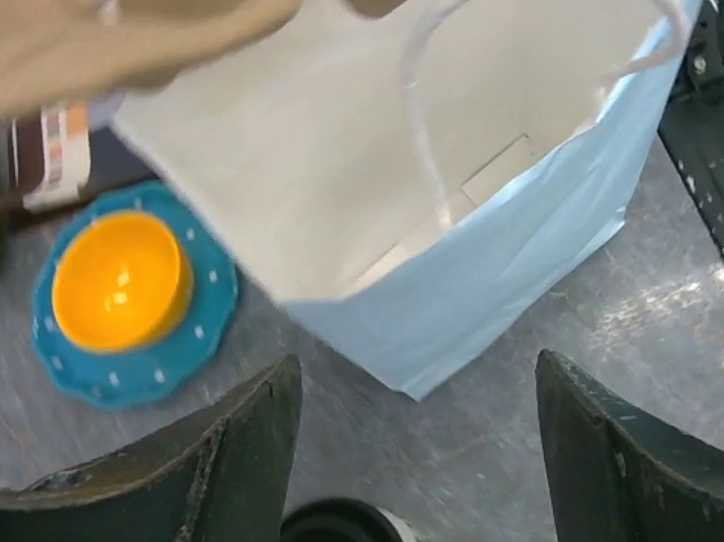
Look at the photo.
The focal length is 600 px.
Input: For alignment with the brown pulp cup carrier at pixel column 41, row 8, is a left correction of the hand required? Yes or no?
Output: yes
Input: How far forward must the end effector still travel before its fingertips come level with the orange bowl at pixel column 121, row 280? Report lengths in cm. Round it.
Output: Around 24 centimeters forward.
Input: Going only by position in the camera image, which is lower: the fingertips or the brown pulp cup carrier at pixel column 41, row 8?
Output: In the camera image, the fingertips appear lower than the brown pulp cup carrier at pixel column 41, row 8.
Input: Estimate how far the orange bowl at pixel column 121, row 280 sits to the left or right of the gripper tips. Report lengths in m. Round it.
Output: Probably 0.25 meters to the left.
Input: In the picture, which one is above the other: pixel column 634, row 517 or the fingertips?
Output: In the picture, the fingertips are above pixel column 634, row 517.
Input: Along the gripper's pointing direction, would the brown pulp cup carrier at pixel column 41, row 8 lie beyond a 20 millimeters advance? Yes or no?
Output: yes
